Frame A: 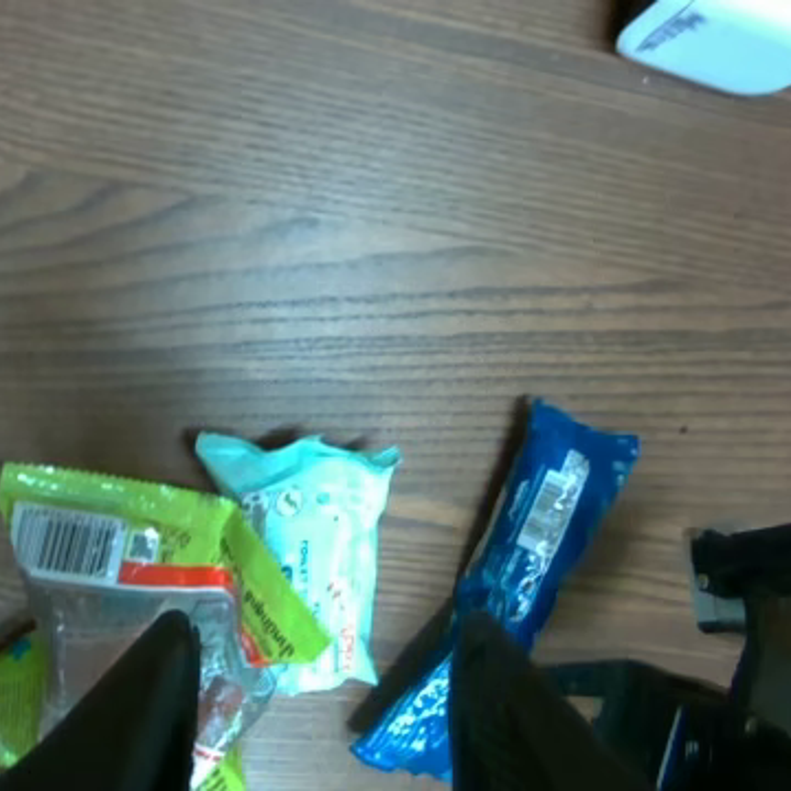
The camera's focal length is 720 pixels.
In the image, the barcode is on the left.
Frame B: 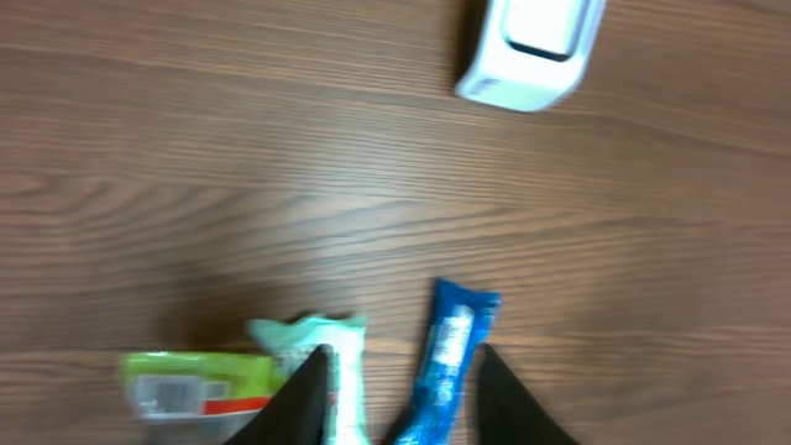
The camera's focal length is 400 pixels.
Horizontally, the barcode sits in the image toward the left.
